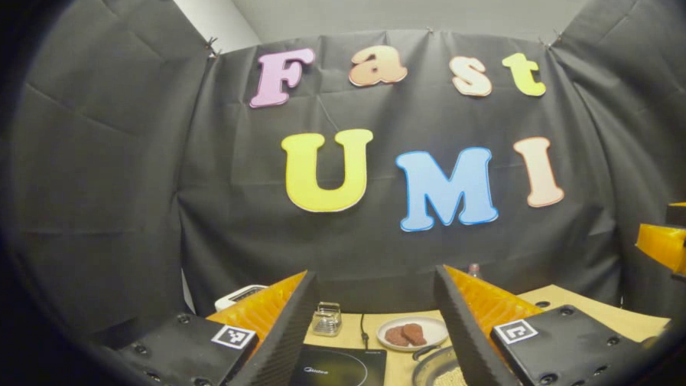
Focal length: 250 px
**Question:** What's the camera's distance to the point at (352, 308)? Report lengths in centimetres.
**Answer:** 82.1 cm

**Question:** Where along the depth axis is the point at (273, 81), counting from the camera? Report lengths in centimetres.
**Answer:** 101.2 cm

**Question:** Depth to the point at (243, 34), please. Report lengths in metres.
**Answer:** 1.976 m

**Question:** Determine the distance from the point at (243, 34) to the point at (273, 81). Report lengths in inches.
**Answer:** 71.7 in

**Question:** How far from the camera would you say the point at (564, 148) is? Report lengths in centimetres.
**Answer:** 70.1 cm

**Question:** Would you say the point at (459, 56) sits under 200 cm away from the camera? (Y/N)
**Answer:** Y

